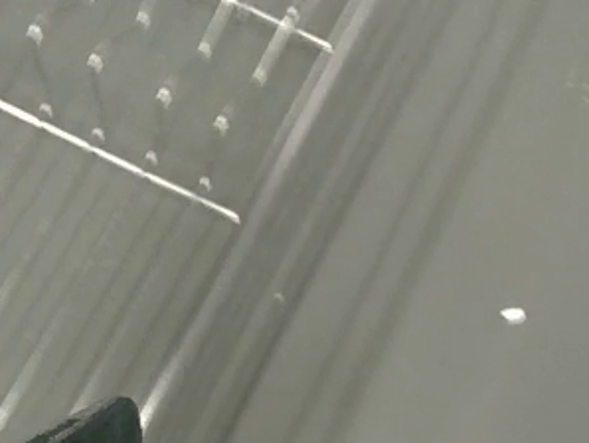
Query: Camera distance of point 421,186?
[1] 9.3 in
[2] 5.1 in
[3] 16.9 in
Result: 3
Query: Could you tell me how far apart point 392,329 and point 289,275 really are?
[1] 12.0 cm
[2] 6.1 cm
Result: 2
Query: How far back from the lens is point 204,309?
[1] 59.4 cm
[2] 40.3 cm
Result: 2
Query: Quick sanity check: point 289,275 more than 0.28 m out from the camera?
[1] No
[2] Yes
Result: 2
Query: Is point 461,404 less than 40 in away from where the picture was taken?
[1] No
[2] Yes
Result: 2
